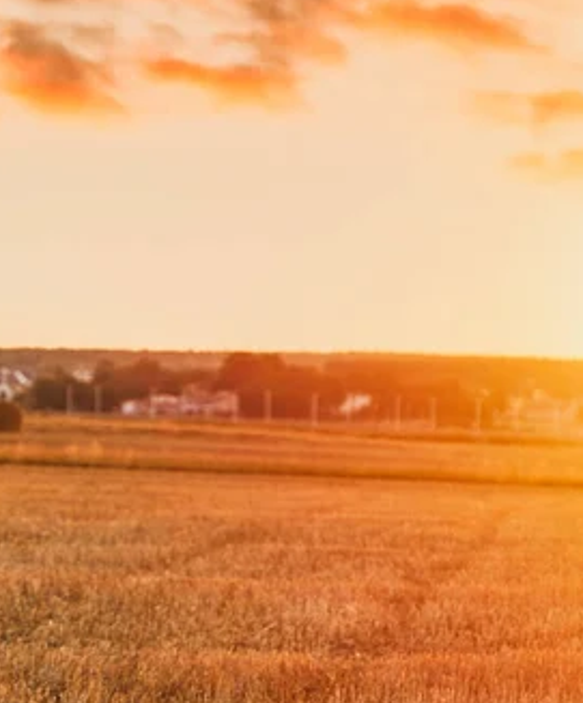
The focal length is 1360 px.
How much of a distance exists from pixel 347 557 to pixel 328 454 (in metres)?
32.3

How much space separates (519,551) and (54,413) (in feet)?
191

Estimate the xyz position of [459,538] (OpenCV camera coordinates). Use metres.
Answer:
(2.86, 3.19, 22.98)

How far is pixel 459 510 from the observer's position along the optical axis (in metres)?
29.3

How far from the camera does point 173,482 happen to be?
116ft

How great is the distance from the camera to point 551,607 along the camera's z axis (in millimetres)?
15528

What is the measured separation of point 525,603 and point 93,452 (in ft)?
92.9

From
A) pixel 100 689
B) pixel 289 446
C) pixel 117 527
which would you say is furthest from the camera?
pixel 289 446

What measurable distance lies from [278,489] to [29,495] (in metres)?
7.80

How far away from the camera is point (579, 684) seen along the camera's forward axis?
11.1m

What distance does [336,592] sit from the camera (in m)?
16.1

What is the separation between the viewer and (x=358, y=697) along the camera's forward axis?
408 inches

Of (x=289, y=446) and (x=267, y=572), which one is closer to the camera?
(x=267, y=572)

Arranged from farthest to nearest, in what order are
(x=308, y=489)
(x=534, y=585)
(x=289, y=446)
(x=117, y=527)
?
1. (x=289, y=446)
2. (x=308, y=489)
3. (x=117, y=527)
4. (x=534, y=585)

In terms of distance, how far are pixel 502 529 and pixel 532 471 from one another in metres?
18.9

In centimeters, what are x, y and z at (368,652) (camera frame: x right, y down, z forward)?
(73, 285, 1270)

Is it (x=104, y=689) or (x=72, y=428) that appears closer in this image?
(x=104, y=689)

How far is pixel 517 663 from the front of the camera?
467 inches

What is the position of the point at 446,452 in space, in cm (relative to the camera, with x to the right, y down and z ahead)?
(644, 421, 5625)

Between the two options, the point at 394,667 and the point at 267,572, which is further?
the point at 267,572

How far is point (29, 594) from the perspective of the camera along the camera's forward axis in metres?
15.2

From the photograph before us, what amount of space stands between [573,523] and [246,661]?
16.8 m

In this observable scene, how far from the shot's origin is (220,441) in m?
58.0
